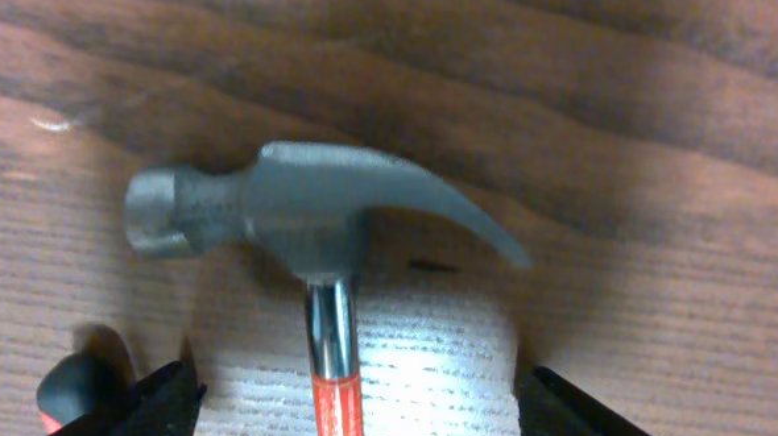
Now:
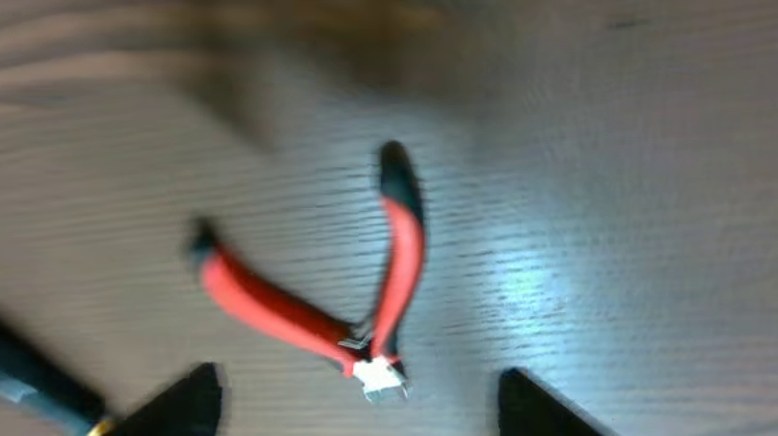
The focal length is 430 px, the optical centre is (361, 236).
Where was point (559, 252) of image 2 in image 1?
out of view
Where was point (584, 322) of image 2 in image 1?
out of view
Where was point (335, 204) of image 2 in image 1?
[10, 384]
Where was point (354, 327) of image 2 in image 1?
out of view
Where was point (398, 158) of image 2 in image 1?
[112, 348]
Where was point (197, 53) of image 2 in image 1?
out of view
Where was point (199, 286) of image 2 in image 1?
out of view
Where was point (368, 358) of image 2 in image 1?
out of view
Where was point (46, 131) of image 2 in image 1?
out of view
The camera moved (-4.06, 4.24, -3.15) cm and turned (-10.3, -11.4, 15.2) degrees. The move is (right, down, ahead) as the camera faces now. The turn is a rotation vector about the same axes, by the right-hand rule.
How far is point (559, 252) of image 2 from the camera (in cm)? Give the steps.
In image 1: out of view, so can't triangulate
Depth ≈ 15.0 cm
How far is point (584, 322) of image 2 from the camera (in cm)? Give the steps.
In image 1: out of view, so can't triangulate
Depth ≈ 16.4 cm
